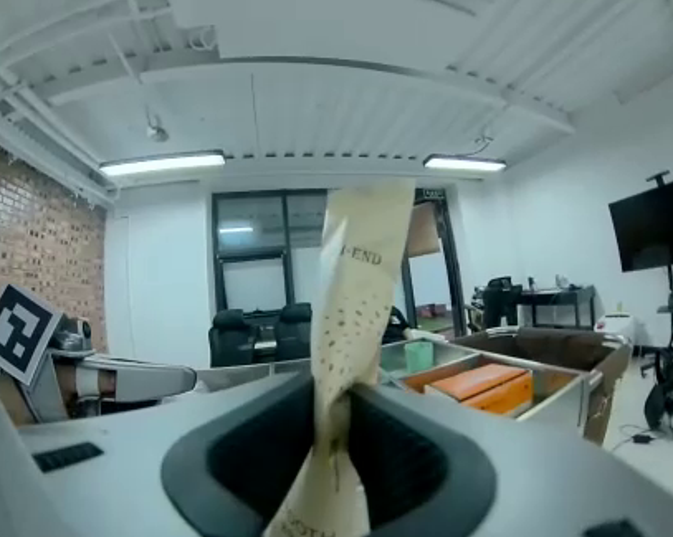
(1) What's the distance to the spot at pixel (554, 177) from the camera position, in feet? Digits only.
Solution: 8.2
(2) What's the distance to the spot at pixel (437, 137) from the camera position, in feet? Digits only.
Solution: 8.8
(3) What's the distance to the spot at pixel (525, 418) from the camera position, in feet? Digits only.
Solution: 0.7
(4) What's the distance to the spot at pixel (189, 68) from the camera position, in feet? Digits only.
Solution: 3.8
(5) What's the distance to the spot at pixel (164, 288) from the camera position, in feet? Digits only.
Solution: 8.3
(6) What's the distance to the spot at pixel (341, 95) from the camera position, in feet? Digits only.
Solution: 6.2
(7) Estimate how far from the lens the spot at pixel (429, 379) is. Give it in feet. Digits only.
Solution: 1.4
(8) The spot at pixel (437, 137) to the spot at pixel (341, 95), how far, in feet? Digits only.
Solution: 4.7
